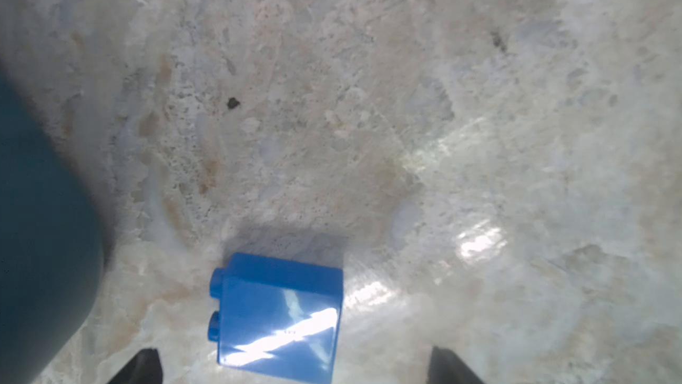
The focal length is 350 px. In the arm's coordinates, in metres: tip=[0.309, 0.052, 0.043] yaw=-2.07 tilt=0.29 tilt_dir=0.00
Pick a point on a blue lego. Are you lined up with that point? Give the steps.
Blue lego: at (274, 326)
Spot straight below the gripper: (299, 329)
Error right in the picture ≈ -0.007 m
Error up in the picture ≈ 0.001 m
Picture right, in the arm's axes = (cos(yaw), sin(yaw)) = (cos(-2.07), sin(-2.07)) = (-0.479, -0.878)
Picture up, in the arm's axes = (-sin(yaw), cos(yaw)) = (0.878, -0.479)
Move = error right × picture right + error up × picture up = -0.007 × (-0.479, -0.878) + 0.001 × (0.878, -0.479) = (0.004, 0.006) m
Target = tip + move = (0.309, 0.052) + (0.004, 0.006) = (0.313, 0.058) m
Length of the move = √(0.004² + 0.006²) = 0.007 m
Lined up (within 0.02 m)? 0.007 < 0.02, so yes
